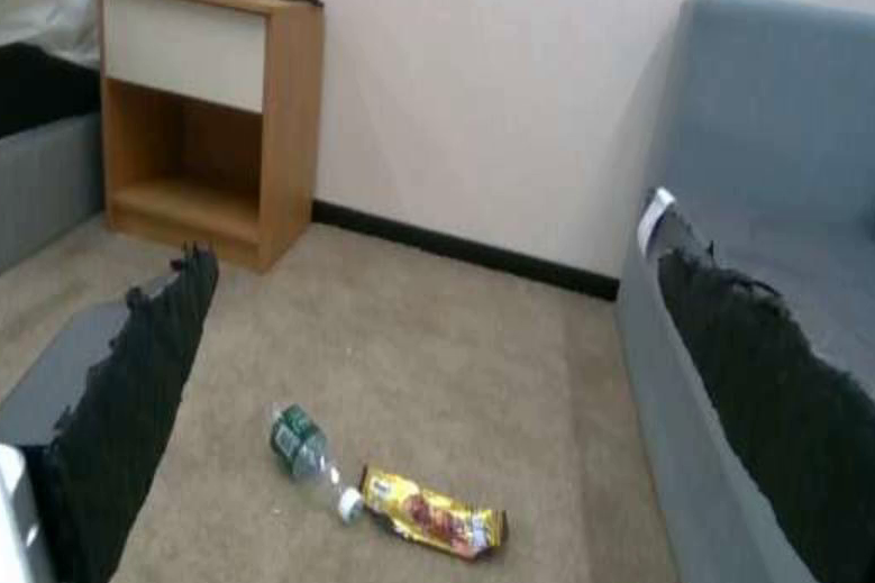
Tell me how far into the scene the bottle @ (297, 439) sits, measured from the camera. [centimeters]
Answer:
76.0 centimeters from the camera.
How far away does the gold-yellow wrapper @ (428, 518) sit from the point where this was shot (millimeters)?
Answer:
About 745 millimeters.
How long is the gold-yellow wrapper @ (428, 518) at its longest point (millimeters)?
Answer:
Estimated 198 millimeters.
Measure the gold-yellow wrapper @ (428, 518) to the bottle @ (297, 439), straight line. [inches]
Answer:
Around 7.8 inches, point to point.
